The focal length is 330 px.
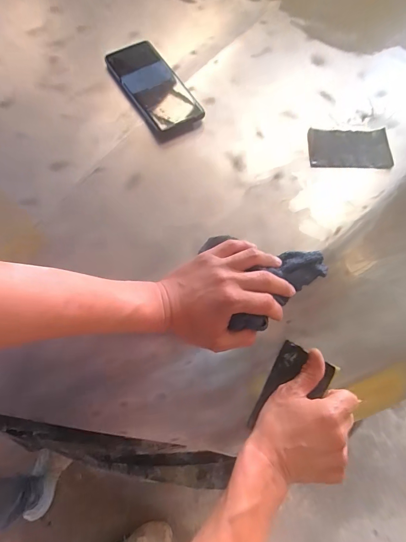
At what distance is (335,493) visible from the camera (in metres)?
1.210

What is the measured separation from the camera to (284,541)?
1200 mm

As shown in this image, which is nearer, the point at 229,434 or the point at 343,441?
the point at 343,441

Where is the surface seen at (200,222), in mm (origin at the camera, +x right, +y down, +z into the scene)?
(-3, -64, 440)

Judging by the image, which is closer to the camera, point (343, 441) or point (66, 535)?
point (343, 441)

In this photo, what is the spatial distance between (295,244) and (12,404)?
1.306 ft

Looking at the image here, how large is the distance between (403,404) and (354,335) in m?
1.208

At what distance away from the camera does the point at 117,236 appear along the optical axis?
0.429 m

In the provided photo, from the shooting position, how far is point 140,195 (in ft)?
1.443

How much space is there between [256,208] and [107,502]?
1.290 m

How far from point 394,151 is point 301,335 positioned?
31.1 centimetres

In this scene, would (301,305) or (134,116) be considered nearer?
(301,305)

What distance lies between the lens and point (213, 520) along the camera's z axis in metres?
0.319

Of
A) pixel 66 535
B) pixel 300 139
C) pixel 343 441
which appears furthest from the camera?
pixel 66 535

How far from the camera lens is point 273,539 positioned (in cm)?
120.6

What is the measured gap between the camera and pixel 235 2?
1.976 feet

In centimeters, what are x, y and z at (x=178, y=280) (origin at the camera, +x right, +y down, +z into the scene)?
(-2.9, 1.1, 38.3)

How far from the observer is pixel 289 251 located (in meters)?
0.422

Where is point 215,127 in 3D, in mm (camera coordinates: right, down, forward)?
(19, -211, 489)

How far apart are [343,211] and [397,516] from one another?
1.369 m

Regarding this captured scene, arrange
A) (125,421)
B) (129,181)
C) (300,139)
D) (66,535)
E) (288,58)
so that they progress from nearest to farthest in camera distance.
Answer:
(125,421) < (129,181) < (300,139) < (288,58) < (66,535)

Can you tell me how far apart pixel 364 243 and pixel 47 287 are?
390 mm

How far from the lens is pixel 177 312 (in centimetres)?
36.0
